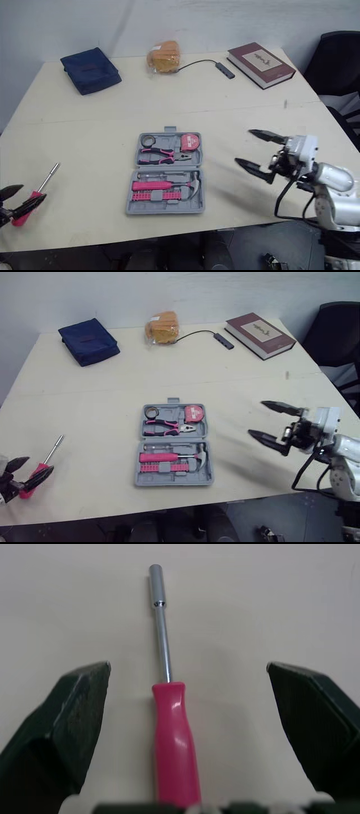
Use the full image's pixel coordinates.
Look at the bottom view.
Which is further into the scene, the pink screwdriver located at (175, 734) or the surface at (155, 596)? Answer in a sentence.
Of the two, the pink screwdriver located at (175, 734) and the surface at (155, 596), the farther is the surface at (155, 596).
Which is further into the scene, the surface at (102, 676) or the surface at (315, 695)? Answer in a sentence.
Of the two, the surface at (102, 676) and the surface at (315, 695), the farther is the surface at (102, 676).
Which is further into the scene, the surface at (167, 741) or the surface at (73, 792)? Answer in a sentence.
Of the two, the surface at (167, 741) and the surface at (73, 792), the farther is the surface at (167, 741).
